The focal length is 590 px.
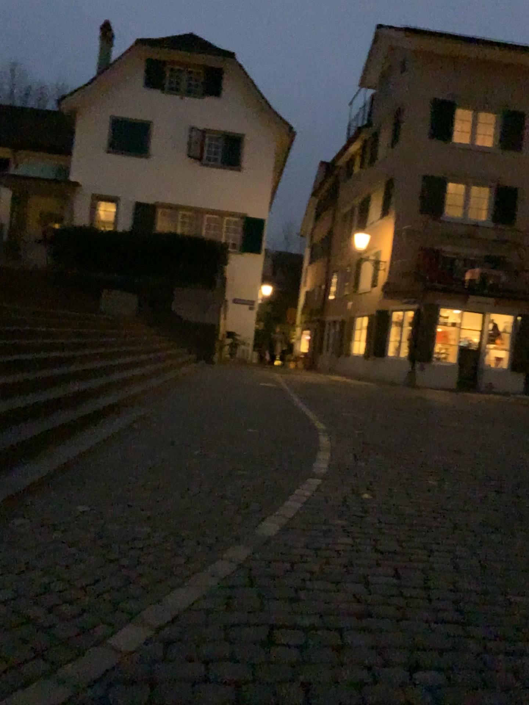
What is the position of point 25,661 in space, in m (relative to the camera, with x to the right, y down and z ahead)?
(-0.89, 1.17, 2.18)

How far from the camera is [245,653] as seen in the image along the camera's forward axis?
239 centimetres

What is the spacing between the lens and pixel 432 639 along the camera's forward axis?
8.59 feet

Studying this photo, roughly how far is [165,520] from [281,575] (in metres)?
0.95

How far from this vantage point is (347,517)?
13.9ft

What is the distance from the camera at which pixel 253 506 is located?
4316mm

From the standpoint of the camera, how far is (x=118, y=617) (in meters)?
2.57

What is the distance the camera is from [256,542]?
3617mm

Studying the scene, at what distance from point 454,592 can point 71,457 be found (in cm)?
309

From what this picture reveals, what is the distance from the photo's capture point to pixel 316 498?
184 inches

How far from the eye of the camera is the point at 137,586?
2850mm

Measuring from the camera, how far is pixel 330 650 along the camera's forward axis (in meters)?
2.46

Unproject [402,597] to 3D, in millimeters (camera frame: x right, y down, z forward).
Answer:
(709, 1292, 3004)

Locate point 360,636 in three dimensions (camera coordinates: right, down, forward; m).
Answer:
(0.43, 1.28, 2.59)
